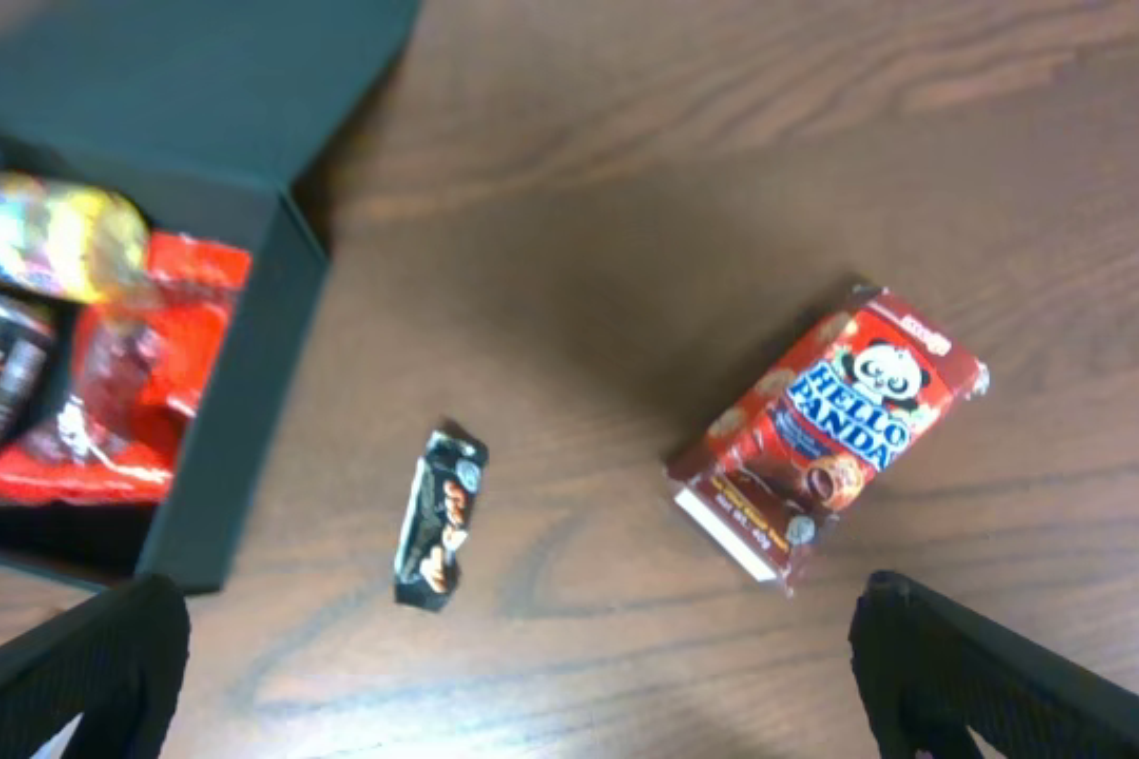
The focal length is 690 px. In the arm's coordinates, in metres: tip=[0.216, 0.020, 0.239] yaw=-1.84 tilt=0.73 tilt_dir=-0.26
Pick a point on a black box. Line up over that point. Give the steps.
Black box: at (174, 102)
Going straight down, the gripper lands at: (521, 601)
Error right in the image ≈ -0.167 m
Error up in the image ≈ 0.224 m
Image right, in the arm's axes = (cos(yaw), sin(yaw)) = (cos(-1.84), sin(-1.84)) = (-0.266, -0.964)
Image up, in the arm's axes = (-sin(yaw), cos(yaw)) = (0.964, -0.266)
Move = error right * image right + error up * image up = -0.167 * (-0.266, -0.964) + 0.224 * (0.964, -0.266) = (0.260, 0.101) m
Goal = tip + move = (0.216, 0.020) + (0.260, 0.101) = (0.476, 0.121) m
Distance to move = sqrt(0.260^2 + 0.101^2) = 0.279 m
Lined up to begin with (within 0.02 m)? 0.279 >= 0.02, so no
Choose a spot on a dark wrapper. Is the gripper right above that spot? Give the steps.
Dark wrapper: at (446, 485)
Going straight down, the gripper lands at: (521, 601)
Error right in the image ≈ -0.036 m
Error up in the image ≈ 0.052 m
Image right, in the arm's axes = (cos(yaw), sin(yaw)) = (cos(-1.84), sin(-1.84)) = (-0.266, -0.964)
Image up, in the arm's axes = (-sin(yaw), cos(yaw)) = (0.964, -0.266)
Move = error right * image right + error up * image up = -0.036 * (-0.266, -0.964) + 0.052 * (0.964, -0.266) = (0.060, 0.021) m
Goal = tip + move = (0.216, 0.020) + (0.060, 0.021) = (0.276, 0.041) m
Distance to move = sqrt(0.060^2 + 0.021^2) = 0.064 m
Lined up (within 0.02 m)? 0.064 >= 0.02, so no
